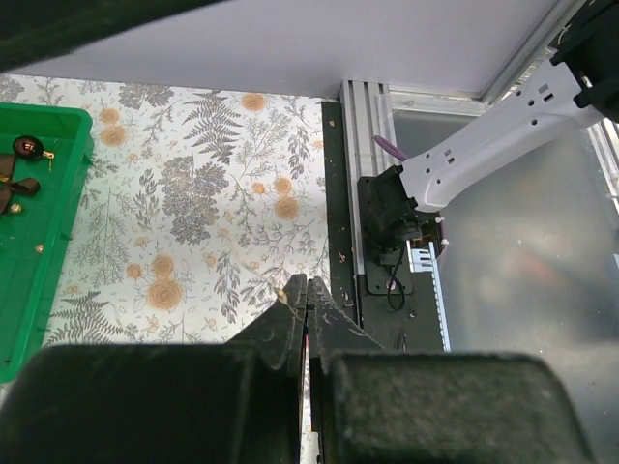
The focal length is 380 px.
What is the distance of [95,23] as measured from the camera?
0.261 feet

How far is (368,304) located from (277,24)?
0.47 m

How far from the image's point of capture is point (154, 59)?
647mm

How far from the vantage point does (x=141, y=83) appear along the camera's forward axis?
653 mm

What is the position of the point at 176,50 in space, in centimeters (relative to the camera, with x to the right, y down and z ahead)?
(-22.8, -31.4, 63.5)

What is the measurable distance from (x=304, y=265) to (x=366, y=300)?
0.345ft

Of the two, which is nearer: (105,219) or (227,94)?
(105,219)

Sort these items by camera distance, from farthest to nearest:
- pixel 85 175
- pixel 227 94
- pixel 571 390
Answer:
1. pixel 227 94
2. pixel 85 175
3. pixel 571 390

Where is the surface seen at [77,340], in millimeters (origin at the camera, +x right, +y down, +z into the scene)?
(-302, 136, 484)

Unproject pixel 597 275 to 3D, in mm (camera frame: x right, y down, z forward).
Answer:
(488, 67, 635)

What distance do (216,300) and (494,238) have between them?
463 mm

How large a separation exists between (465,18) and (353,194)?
1.100 ft

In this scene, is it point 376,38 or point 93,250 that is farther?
point 376,38

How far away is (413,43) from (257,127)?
30.4 centimetres

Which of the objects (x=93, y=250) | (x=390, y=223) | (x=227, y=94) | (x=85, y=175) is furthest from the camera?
(x=227, y=94)

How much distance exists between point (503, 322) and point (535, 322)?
2.18 inches

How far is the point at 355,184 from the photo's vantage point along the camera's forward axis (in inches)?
24.83

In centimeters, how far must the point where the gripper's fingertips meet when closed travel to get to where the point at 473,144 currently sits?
32.2

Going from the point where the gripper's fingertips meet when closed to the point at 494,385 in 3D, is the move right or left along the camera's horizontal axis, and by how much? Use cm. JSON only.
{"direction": "right", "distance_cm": 1.7}

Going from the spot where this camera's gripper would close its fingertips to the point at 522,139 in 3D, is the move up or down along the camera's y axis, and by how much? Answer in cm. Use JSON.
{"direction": "up", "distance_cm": 11.2}

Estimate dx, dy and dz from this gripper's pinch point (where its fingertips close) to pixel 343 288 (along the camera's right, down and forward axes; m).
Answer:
(0.053, 0.062, 0.431)

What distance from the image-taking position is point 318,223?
23.52 inches

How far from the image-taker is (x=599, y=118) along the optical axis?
32.5cm

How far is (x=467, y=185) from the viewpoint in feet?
1.40

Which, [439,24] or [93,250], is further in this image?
[439,24]

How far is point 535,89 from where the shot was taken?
0.34 meters

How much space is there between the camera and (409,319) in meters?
0.55
